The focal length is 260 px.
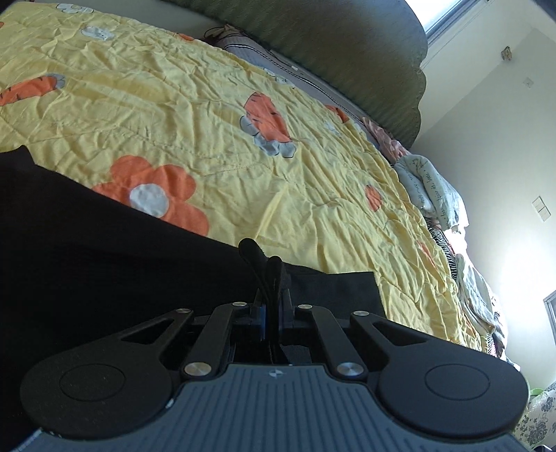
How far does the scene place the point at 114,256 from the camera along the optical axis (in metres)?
0.136

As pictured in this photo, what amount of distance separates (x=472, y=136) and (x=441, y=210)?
1475 millimetres

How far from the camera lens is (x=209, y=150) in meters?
0.262

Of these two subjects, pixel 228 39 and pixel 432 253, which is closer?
pixel 432 253

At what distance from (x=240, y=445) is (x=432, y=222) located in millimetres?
1042

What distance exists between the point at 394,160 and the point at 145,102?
3.555 ft

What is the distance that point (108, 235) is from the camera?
0.455ft

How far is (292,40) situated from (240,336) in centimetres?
146.2

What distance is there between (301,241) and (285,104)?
1.243 feet

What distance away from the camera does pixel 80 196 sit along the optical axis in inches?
5.30

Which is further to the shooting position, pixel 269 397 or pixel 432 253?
pixel 432 253

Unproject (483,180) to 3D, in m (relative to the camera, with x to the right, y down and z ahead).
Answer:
(1.644, -0.417, 1.512)

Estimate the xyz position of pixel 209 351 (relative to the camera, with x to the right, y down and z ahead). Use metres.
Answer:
(-0.018, 0.033, 0.066)

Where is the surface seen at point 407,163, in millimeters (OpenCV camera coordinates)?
(554, -291, 950)

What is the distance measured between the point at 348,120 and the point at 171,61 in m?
0.598

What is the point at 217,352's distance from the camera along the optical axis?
66 mm

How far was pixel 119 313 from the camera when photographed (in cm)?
12.5

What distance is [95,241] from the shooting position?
0.131 metres

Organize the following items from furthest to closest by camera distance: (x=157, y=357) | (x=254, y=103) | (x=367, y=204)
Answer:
1. (x=367, y=204)
2. (x=254, y=103)
3. (x=157, y=357)

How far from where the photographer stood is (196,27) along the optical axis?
930 millimetres

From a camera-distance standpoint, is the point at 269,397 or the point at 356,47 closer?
the point at 269,397

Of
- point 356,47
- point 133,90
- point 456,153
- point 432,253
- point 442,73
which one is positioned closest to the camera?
point 133,90

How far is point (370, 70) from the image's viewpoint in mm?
1329
